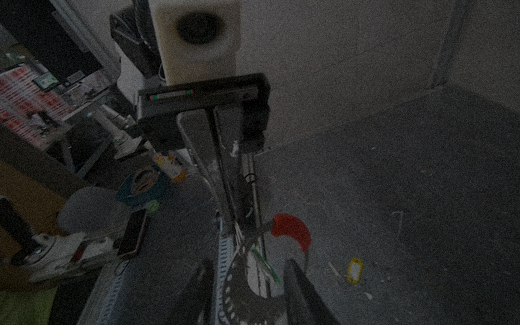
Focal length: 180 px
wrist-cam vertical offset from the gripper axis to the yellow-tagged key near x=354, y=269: down: 0.272 m
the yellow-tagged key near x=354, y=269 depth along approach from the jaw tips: 0.182 m
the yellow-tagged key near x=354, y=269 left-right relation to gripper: right
